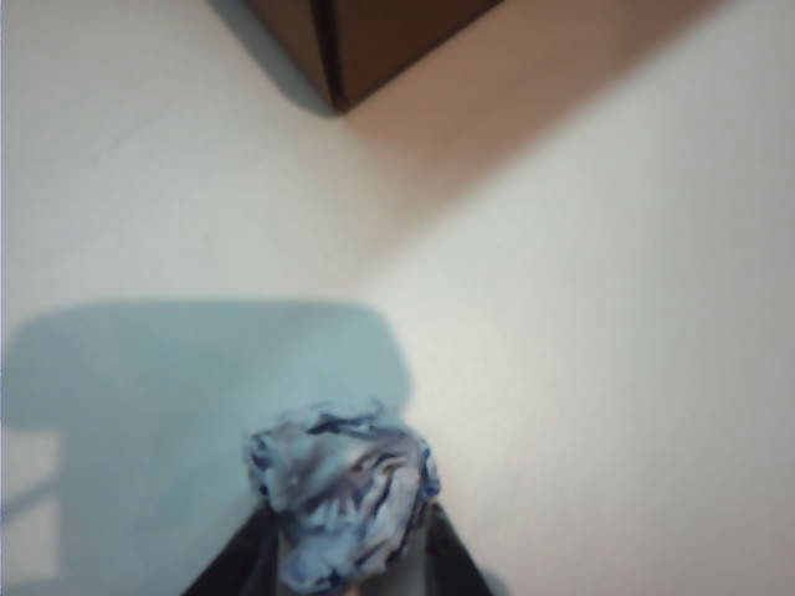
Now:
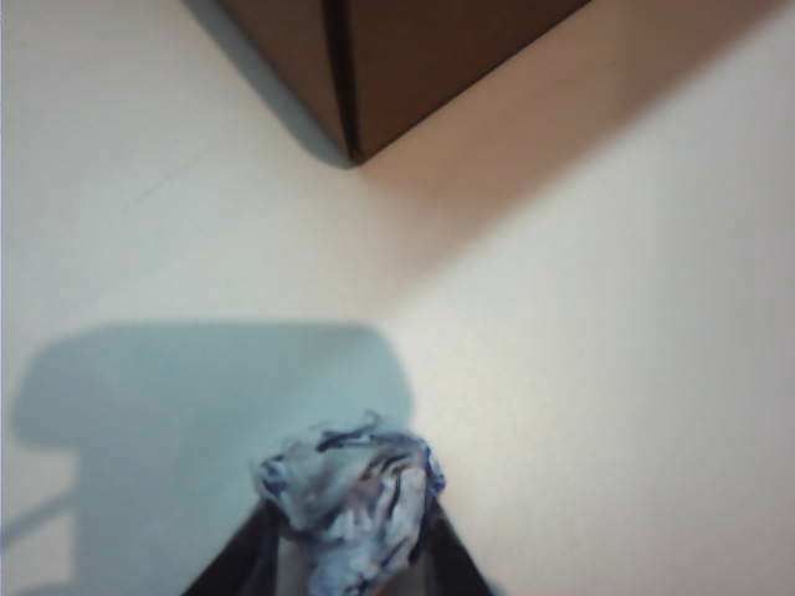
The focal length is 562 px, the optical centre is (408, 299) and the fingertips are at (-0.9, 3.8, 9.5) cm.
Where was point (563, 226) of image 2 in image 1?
[555, 187]
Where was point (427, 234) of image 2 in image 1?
[415, 191]
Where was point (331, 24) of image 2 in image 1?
out of view
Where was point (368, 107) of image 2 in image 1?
[351, 44]
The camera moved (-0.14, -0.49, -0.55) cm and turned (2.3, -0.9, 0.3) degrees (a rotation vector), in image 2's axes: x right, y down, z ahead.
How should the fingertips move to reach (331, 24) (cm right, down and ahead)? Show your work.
Match in image 1: out of view, so can't triangulate
Depth by eye ≈ 8.8 cm
Right of the camera = (x - centre x) * depth / focal length = (331 - 408) * 8.8 / 562 = -1.2 cm
Down from the camera = (y - centre y) * depth / focal length = (24 - 299) * 8.8 / 562 = -4.3 cm
From the fingertips = (right, down, depth) - fingertips = (-1.2, -4.3, 8.8) - (-0.9, 3.8, 9.5) = (-0.3, -8.1, -0.7) cm
Between the fingers? no
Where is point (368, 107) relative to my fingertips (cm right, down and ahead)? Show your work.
Match in image 1: (351, 44)
Lens distortion: small
Without the rotation = (351, 44) rotated by (-2.3, 0.9, -0.3) degrees = (360, 71)
Shift in y = 71 - 107 = -36 px
Pixels from centre = 71 - 299 = -228 px
Depth = (focal length * move down - pixels from centre * move ahead) / shift = (562 * (-0.49) - (-228) * (-0.55)) / (-36) = (-275.38 - 125.4) / (-36) = -400.78 / (-36) = 11.1 cm
Right of the camera = (x - centre x) * depth / focal length = (368 - 408) * 11.1 / 562 = -0.8 cm
Down from the camera = (y - centre y) * depth / focal length = (107 - 299) * 11.1 / 562 = -3.8 cm
From the fingertips = (right, down, depth) - fingertips = (-0.8, -3.8, 11.1) - (-0.9, 3.8, 9.5) = (0.1, -7.6, 1.6) cm
Between the fingers? no
